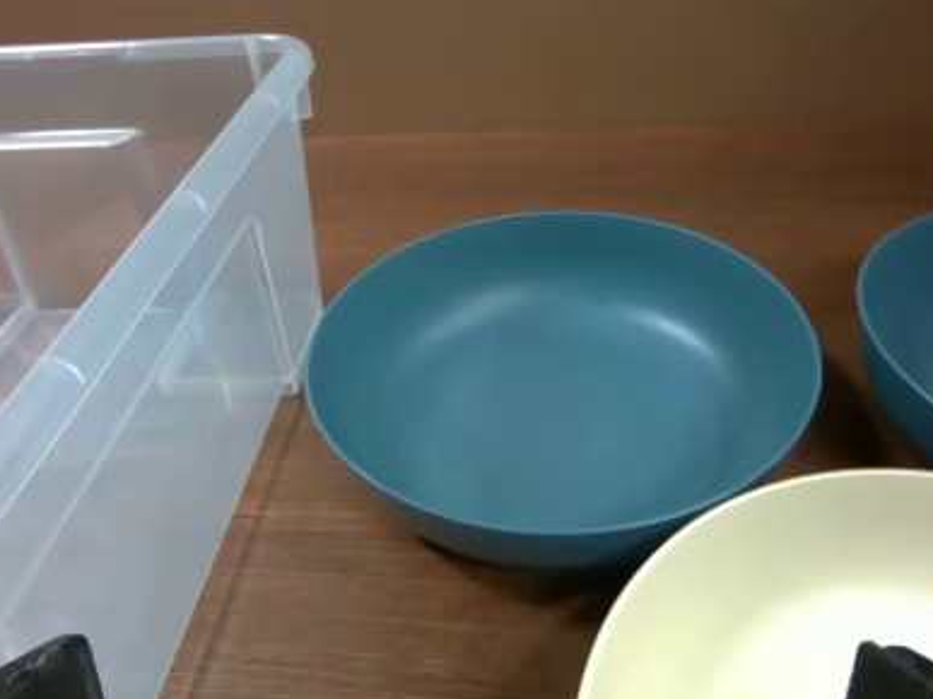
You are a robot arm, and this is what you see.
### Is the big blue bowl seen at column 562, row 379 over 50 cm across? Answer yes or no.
No.

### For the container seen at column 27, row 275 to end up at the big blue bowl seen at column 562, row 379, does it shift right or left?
right

